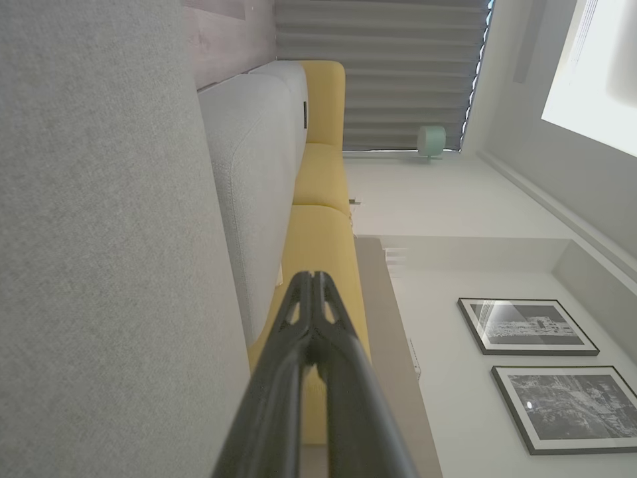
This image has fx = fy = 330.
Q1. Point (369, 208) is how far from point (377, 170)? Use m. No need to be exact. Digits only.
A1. 0.9

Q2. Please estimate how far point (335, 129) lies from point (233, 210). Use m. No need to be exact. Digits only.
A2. 2.4

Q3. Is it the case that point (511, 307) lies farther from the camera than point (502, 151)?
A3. No

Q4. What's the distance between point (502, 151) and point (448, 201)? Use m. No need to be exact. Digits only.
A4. 1.3

